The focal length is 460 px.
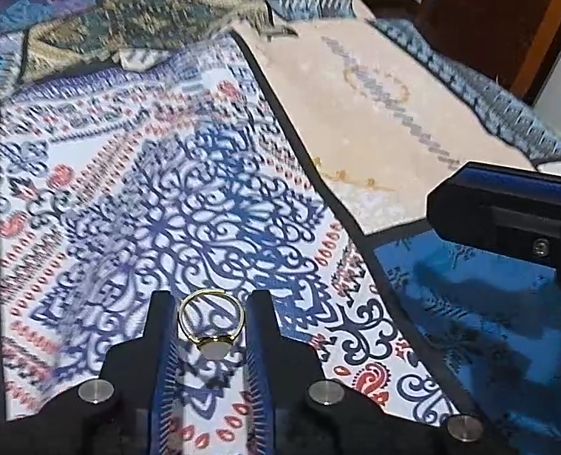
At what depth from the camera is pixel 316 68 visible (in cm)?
31.7

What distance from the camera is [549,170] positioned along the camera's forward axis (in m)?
0.281

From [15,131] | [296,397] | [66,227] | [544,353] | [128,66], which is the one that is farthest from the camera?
[128,66]

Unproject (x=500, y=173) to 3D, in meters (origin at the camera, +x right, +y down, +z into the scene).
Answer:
(0.071, -0.016, 0.133)

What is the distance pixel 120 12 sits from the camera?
0.379 m

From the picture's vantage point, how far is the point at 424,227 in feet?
0.662

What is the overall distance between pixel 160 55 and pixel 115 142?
0.341 ft

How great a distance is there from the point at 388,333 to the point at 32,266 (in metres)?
0.163

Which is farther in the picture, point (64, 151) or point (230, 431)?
point (64, 151)

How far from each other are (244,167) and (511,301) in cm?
13.1

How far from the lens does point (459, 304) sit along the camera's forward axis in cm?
17.3

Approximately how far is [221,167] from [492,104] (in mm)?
261

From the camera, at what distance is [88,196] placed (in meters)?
0.222

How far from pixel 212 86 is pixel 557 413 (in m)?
0.225

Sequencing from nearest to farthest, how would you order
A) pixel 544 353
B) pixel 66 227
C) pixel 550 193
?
1. pixel 550 193
2. pixel 544 353
3. pixel 66 227

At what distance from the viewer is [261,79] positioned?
259 millimetres

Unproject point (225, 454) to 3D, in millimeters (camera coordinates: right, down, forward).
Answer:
(-15, 69, 125)

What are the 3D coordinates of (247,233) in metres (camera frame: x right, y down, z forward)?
(-0.013, 0.002, 0.178)

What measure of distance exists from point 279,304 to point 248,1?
362 millimetres

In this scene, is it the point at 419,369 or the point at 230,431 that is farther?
the point at 419,369

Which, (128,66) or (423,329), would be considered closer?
(423,329)

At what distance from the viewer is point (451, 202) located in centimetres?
13.1

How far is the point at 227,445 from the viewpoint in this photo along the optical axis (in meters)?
0.127
